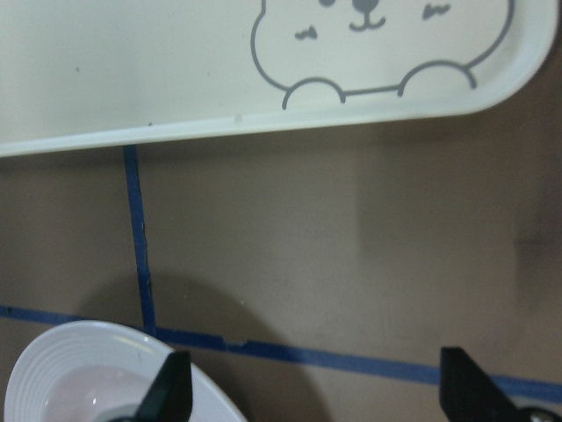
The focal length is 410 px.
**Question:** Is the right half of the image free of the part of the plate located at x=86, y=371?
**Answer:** yes

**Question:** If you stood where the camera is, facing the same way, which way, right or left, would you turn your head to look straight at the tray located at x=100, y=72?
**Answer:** left

